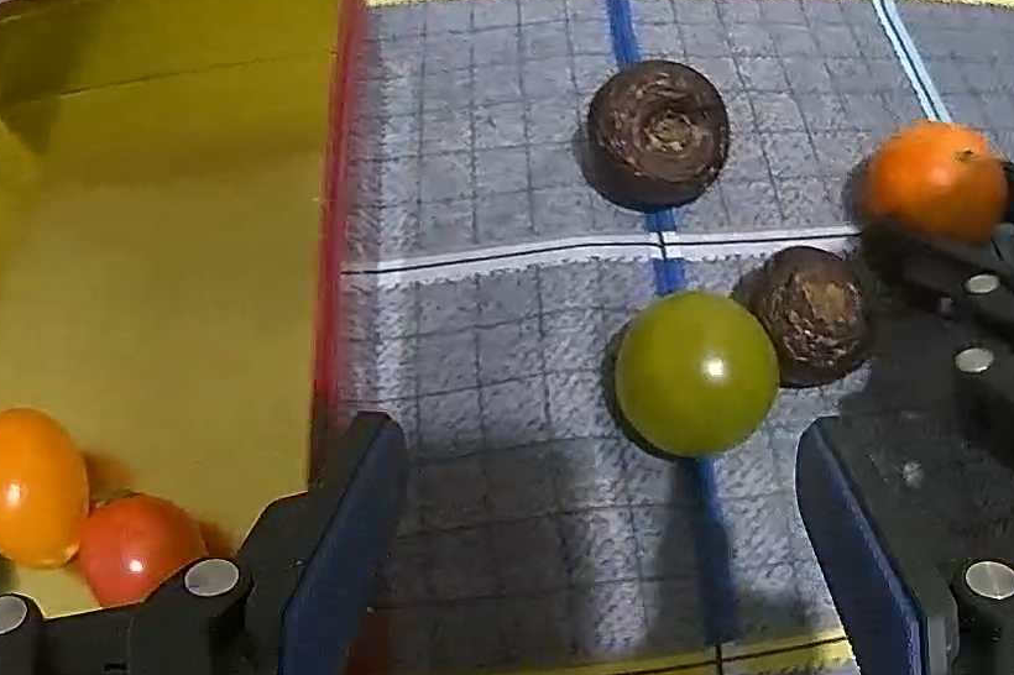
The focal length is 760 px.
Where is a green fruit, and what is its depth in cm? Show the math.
Location: (694, 364)
Endpoints: (696, 291), (696, 455)
Span in pixels = 455 - 291 = 164 px
Actual span ≈ 3.6 cm
Distance = focal length · actual span / span in pixels = 760 · 3.6 / 164 = 16.7 cm
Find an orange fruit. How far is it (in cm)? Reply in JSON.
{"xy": [21, 470], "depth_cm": 13.1}
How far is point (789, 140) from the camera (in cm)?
22.9
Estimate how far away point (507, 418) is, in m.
0.178
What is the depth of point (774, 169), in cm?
22.3
